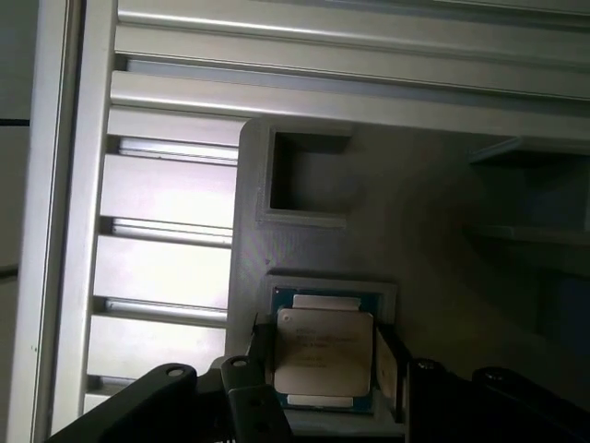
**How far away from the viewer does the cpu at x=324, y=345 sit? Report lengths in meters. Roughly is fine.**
Approx. 0.16 meters

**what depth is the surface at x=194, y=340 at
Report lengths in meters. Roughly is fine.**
Approx. 0.18 meters

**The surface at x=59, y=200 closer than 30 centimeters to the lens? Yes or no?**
Yes

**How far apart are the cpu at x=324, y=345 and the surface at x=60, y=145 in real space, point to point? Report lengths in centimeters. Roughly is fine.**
Approx. 16 centimeters

